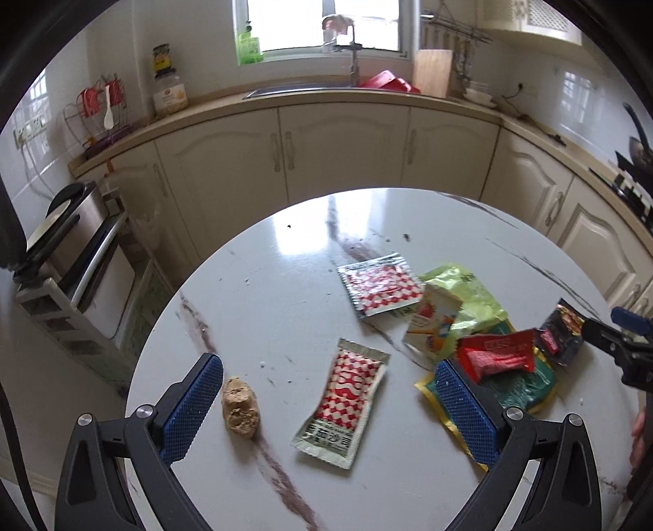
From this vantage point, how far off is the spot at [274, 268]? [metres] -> 0.348 m.
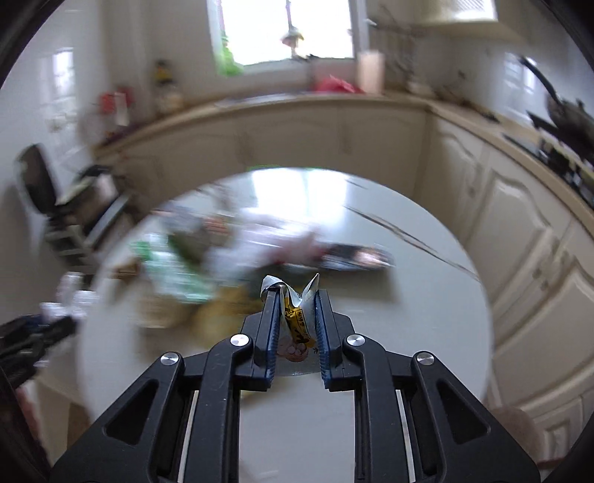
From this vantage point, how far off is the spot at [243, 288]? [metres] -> 0.230 m.
